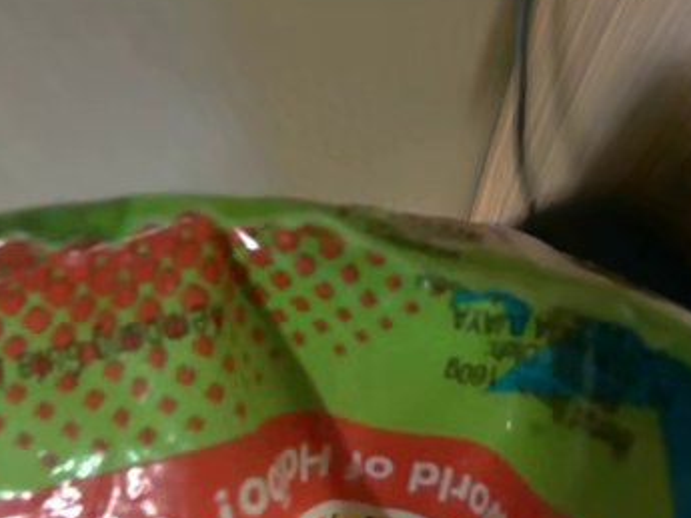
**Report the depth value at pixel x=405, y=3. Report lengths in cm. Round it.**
21 centimeters

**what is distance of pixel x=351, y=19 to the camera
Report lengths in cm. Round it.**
21 centimeters

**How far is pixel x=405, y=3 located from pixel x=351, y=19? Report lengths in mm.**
22 millimeters

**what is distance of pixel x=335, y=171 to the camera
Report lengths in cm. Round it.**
26 centimeters

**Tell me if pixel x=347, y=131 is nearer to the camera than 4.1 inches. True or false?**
false

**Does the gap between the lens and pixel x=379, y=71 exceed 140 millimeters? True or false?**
true

